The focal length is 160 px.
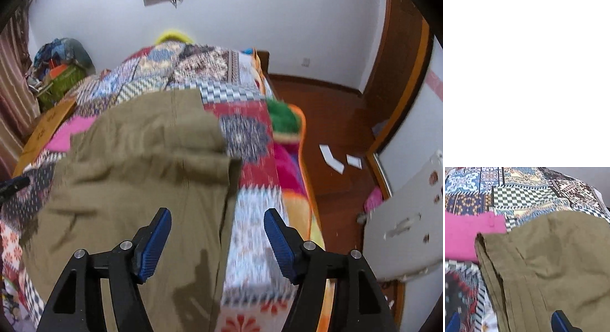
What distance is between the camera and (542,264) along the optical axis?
253 millimetres

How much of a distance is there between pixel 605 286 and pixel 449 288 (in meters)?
0.26

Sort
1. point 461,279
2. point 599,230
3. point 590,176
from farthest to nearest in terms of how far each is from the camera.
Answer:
1. point 590,176
2. point 599,230
3. point 461,279

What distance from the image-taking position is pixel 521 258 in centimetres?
25.8

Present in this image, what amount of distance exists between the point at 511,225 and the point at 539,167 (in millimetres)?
471

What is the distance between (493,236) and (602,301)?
0.22m

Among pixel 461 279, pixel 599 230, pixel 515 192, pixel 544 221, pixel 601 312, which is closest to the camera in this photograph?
pixel 601 312

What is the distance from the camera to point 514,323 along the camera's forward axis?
170 millimetres

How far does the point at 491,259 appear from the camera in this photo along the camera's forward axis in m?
0.25

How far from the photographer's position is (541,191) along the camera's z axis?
537mm

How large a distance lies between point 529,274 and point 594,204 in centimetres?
45.8

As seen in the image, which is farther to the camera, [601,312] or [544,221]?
[544,221]

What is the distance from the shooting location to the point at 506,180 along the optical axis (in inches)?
20.79

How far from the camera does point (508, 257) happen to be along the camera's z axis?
0.834ft

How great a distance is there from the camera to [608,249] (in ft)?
1.02

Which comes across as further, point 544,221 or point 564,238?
point 544,221

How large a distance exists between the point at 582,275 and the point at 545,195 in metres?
0.34

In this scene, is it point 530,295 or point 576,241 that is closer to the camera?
point 530,295

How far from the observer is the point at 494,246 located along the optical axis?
0.27 m

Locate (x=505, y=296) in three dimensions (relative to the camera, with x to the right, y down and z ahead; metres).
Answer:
(-0.028, 0.062, 0.197)

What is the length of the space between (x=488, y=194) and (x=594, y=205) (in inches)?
14.98

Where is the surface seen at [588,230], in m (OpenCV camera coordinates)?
(0.140, -0.047, 0.340)

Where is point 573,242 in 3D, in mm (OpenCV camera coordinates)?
(84, -15, 277)
